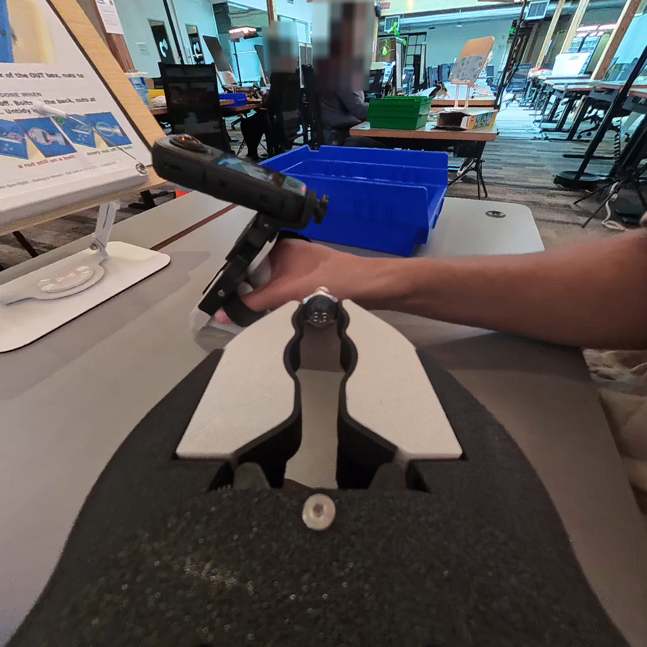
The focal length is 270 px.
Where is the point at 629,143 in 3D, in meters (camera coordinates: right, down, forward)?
(2.903, -1.706, 2.571)

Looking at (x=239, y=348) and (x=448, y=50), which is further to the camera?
(x=448, y=50)

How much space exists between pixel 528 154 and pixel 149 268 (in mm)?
5250

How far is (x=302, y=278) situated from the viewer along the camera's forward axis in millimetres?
241

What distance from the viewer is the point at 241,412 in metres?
0.072

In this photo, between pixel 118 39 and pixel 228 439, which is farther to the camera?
pixel 118 39

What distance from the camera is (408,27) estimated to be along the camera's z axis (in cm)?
499.6

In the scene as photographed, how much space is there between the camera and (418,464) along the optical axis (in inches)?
2.40

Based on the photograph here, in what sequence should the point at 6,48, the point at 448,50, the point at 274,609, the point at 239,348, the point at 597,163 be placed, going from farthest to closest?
1. the point at 448,50
2. the point at 597,163
3. the point at 6,48
4. the point at 239,348
5. the point at 274,609

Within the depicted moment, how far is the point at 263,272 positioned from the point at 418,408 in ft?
0.683

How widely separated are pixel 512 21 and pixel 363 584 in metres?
7.625

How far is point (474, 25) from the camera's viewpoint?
475.9 cm

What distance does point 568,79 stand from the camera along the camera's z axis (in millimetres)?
4229

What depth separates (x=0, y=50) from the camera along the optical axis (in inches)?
10.01

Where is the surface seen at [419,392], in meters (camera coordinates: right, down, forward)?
(0.028, 0.020, 0.078)

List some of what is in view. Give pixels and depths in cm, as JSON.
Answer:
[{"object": "bolt", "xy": [319, 312], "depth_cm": 13.1}, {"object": "blue bin", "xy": [367, 199], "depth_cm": 37.2}, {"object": "tilted instruction board", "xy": [63, 115], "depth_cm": 27.3}]

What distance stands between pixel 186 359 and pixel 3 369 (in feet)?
0.590

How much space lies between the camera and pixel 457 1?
4.641m
